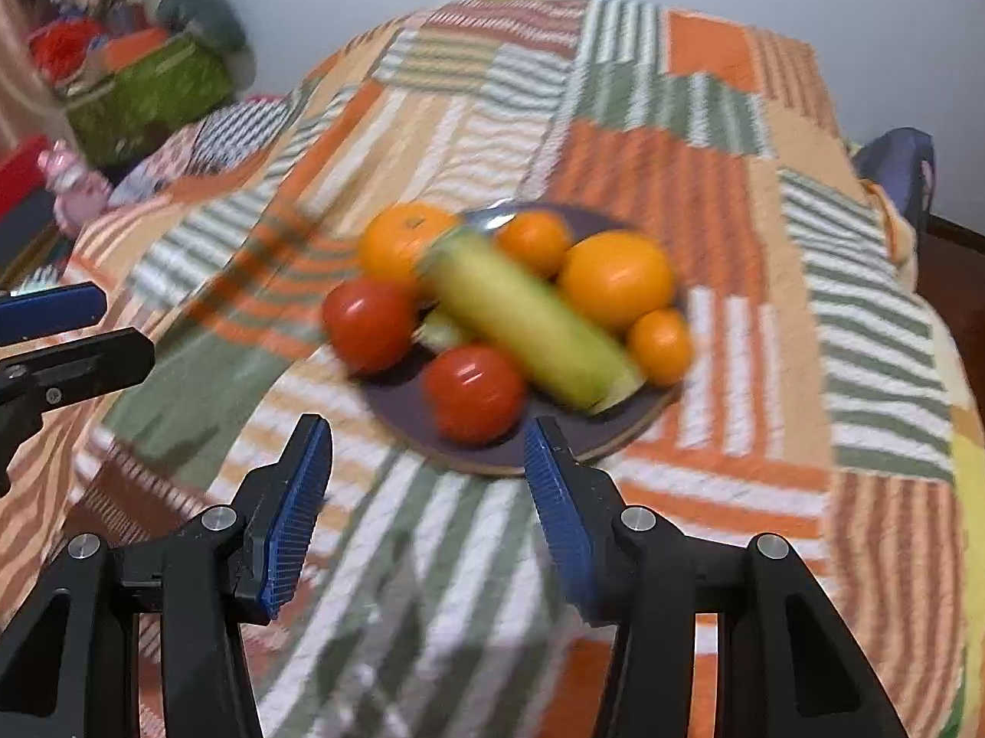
If the gripper fingers can only open to 10cm, is the tomato narrow enough to fit between them? (Y/N)
Answer: Y
What is the camera-frame offset (left/right, up/down, forward/back) of the plate at (500, 460) relative to the tomato at (473, 392)?
Answer: right: 1.3cm / down: 3.2cm / forward: 0.4cm
